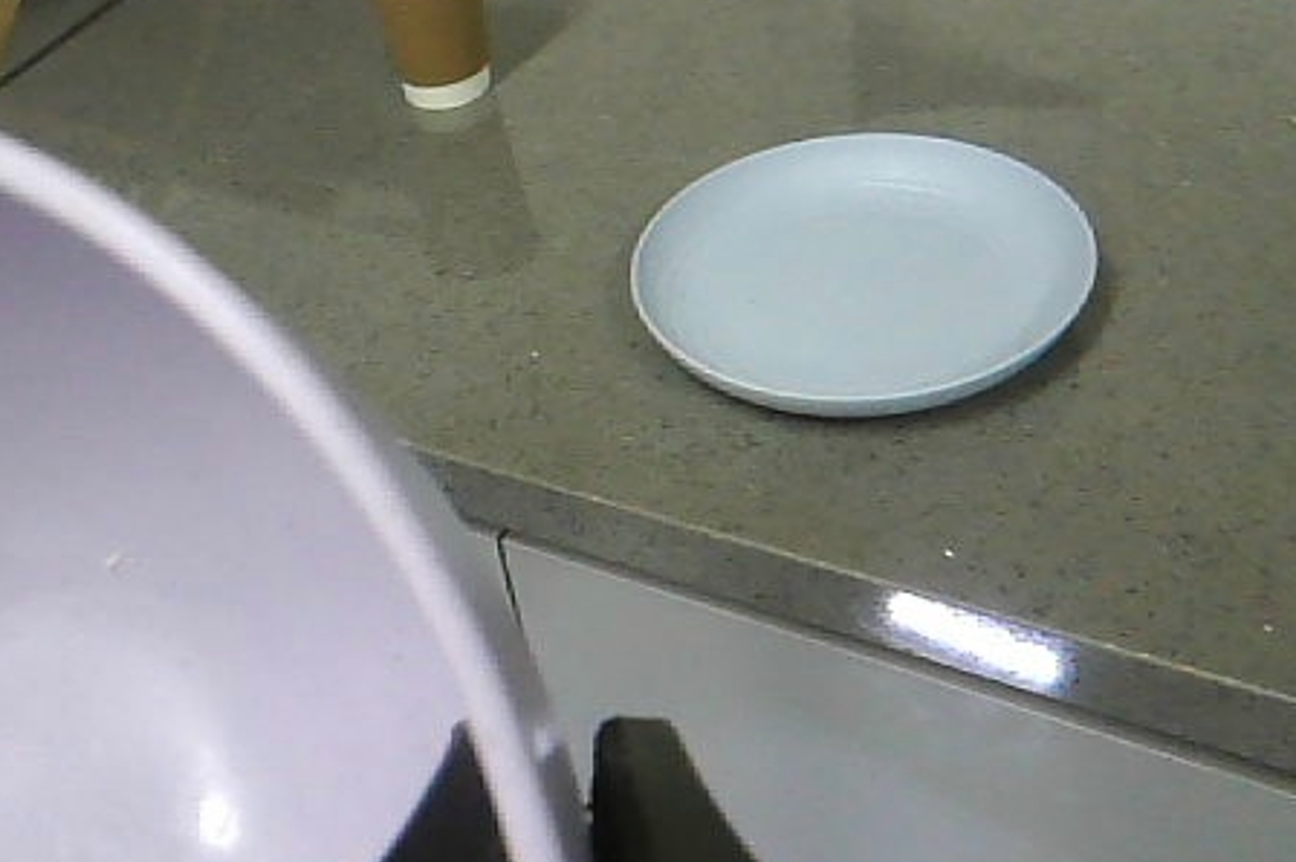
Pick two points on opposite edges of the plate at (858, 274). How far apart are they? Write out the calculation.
Actual size ≈ 22.2 cm
Edges: (632, 274), (1092, 274)
Apparent size = 1092 - 632 = 460 px
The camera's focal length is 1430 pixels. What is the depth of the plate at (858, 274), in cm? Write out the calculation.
Depth = focal length · actual size / apparent size = 1430 · 22.2 / 460 = 69.0 cm
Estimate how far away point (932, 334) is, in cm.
69.7
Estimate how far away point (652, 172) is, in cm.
86.0
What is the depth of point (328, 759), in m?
0.146
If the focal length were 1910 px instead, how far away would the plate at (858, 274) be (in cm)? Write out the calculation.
Depth = focal length · actual size / apparent size = 1910 · 22.2 / 460 = 92.2 cm
